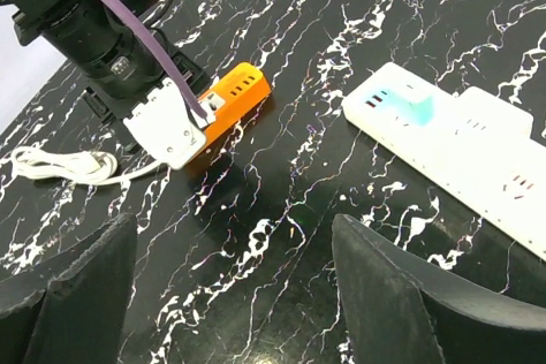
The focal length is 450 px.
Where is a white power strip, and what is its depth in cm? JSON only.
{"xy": [468, 142], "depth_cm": 36.7}
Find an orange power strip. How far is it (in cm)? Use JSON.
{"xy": [242, 88], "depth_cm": 57.7}
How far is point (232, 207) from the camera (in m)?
0.52
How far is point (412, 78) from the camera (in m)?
0.44
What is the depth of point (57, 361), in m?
0.09
